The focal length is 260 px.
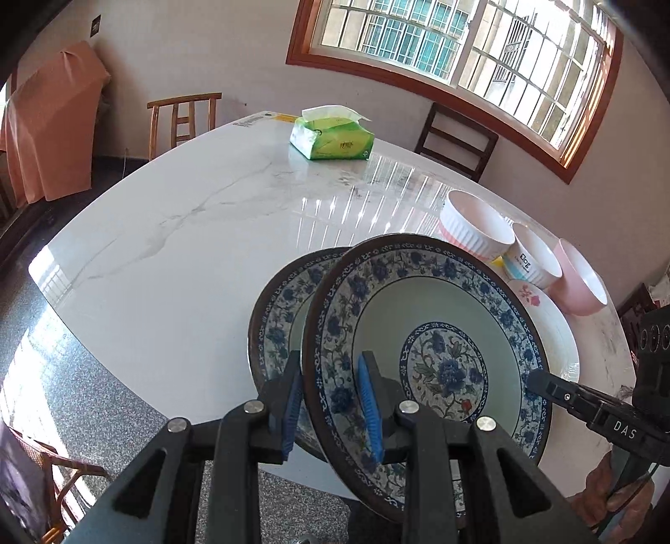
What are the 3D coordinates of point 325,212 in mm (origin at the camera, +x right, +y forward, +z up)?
(-7, 318, 99)

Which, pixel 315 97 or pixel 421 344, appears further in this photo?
pixel 315 97

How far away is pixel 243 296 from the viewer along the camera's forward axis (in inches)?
8.54

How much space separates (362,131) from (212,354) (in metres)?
0.444

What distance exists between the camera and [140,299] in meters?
0.189

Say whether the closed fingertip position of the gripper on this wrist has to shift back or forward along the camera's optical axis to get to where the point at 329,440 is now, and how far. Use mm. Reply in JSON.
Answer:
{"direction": "back", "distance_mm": 40}

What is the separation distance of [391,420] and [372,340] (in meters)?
0.071

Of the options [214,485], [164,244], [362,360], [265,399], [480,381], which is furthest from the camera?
[164,244]

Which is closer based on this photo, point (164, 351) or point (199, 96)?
point (164, 351)

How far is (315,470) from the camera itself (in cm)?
14.3

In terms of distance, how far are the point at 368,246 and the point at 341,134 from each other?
341 mm

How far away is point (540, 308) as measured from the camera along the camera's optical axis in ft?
0.919

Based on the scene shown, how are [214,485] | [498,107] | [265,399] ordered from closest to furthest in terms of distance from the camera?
[214,485] → [265,399] → [498,107]

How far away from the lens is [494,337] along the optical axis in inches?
6.87

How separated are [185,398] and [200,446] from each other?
0.371 feet

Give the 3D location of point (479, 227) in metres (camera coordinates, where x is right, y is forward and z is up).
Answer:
(0.232, 0.344, 0.096)

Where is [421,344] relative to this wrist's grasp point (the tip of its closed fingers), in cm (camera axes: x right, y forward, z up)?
(5.9, 2.6, -0.1)

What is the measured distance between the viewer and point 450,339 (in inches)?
6.51

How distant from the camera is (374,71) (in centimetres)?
80.6

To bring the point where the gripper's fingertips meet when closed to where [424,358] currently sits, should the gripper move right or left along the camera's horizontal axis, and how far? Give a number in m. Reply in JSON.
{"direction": "right", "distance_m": 0.060}

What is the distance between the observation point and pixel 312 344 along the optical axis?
11.6cm

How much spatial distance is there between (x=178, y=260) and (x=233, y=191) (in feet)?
0.453

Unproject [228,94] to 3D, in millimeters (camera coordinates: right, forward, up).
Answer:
(-546, 995, 1039)

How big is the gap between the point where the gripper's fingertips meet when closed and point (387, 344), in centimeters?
3.9

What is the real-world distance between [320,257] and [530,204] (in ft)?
4.538

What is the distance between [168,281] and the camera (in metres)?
0.208

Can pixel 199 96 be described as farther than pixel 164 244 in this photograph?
Yes
